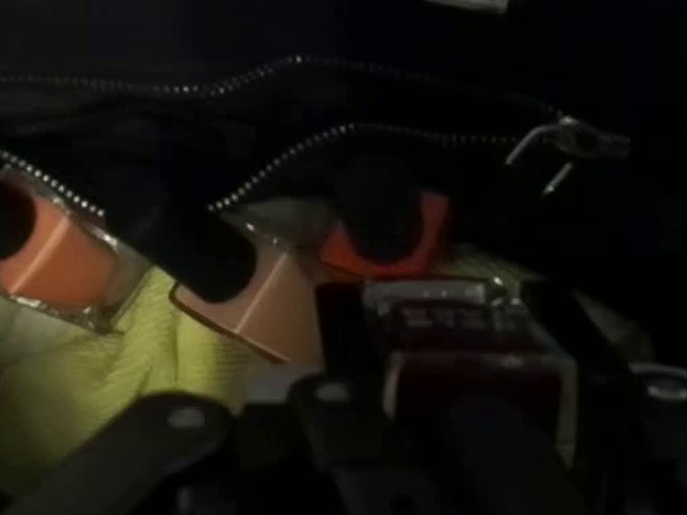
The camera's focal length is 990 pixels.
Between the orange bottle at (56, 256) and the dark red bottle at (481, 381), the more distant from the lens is the orange bottle.
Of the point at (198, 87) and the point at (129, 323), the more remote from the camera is the point at (129, 323).
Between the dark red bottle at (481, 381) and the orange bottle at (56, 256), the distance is 12.4 centimetres.
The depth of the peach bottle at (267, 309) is 23.1 centimetres.
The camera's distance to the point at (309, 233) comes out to 23.8 centimetres.
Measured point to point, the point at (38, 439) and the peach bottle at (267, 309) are 8.1 centimetres apart.
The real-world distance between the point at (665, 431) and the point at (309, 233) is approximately 12.8 centimetres.
